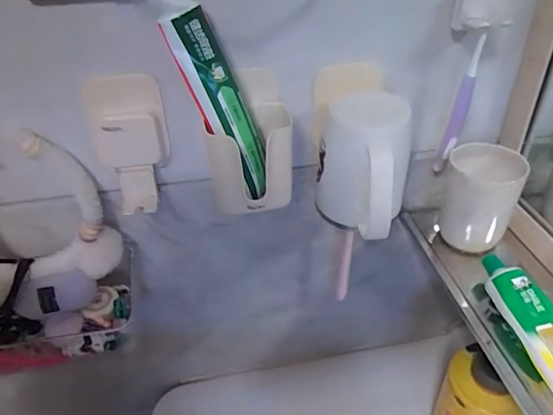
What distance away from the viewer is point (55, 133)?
1.411 feet

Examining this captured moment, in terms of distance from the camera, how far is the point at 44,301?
463mm

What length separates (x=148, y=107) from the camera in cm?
42.4

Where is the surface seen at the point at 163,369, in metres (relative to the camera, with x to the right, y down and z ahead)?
(-0.157, 0.225, 0.651)

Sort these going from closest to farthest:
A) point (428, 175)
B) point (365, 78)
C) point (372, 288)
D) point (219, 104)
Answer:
1. point (219, 104)
2. point (365, 78)
3. point (428, 175)
4. point (372, 288)

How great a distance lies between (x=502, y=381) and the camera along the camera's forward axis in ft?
1.635

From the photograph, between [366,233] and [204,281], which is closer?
[366,233]

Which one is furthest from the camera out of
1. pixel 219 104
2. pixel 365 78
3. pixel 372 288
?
pixel 372 288

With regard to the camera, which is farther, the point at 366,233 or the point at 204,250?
the point at 204,250

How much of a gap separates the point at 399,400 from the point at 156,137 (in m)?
0.495

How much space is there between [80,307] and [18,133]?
187 millimetres

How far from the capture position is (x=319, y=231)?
0.560m

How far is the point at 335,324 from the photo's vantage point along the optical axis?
68.3 cm

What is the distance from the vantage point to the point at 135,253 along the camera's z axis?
54.3 cm

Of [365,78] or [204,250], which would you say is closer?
[365,78]

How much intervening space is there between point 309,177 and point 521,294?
236mm

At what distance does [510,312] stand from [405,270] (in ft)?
0.798

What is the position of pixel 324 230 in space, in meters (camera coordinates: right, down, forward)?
(0.057, 0.028, 0.561)

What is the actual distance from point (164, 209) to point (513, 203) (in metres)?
0.360

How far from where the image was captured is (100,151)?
43.9 cm

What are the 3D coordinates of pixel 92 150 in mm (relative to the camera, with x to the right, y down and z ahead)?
(-173, -54, 440)

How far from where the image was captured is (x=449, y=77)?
0.482m

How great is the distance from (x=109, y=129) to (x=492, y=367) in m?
0.461
